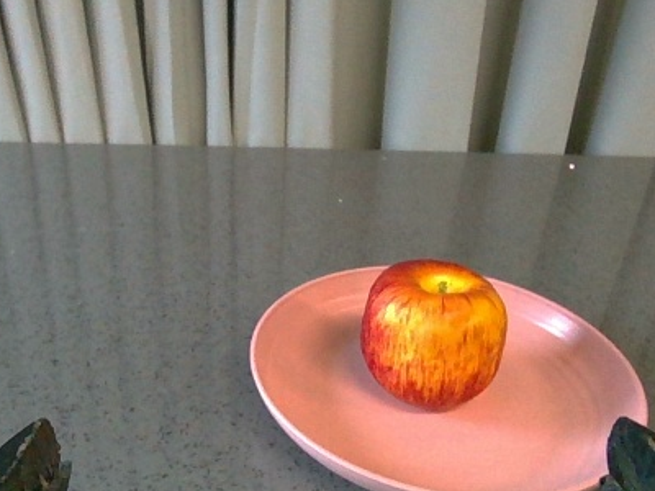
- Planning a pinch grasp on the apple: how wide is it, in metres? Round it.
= 0.07
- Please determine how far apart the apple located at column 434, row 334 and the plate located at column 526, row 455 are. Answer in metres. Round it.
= 0.07
